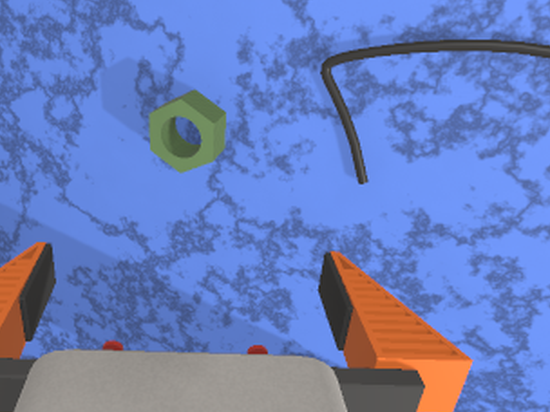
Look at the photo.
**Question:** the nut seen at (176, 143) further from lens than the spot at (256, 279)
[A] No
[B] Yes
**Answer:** A

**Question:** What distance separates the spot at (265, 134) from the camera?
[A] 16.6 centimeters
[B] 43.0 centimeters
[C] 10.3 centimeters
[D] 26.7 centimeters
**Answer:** D

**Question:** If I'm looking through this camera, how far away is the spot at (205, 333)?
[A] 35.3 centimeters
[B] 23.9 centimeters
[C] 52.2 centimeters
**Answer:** A

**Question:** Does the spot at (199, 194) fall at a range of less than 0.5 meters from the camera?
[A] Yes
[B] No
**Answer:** A

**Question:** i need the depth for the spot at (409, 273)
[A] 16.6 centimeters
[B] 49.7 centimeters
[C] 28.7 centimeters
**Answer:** C

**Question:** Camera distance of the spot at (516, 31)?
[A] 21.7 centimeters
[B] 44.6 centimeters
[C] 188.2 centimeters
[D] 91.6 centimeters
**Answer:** A

